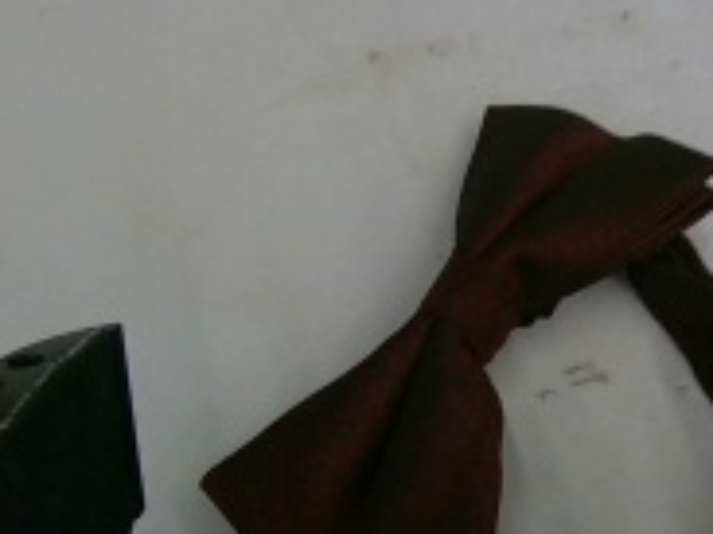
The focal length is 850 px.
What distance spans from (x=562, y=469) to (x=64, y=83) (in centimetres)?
15.1

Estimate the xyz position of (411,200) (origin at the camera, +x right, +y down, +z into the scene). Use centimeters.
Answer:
(1.3, -1.5, 19.9)

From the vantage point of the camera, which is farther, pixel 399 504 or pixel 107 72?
pixel 107 72

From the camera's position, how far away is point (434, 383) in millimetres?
154

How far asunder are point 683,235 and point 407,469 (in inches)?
3.43

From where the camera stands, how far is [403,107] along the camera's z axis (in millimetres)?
214

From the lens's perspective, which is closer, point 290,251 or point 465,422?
point 465,422

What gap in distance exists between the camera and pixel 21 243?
194mm

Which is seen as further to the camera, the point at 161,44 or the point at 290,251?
the point at 161,44

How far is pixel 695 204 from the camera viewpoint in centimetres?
17.2

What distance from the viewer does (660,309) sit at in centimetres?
18.1

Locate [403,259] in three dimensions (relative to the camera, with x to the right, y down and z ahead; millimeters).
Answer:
(11, -1, 191)

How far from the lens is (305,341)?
0.592 feet

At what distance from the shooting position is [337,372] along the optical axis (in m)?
0.18

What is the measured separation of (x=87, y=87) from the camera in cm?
21.8

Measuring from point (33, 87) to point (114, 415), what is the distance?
0.481ft

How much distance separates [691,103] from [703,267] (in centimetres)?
5.4
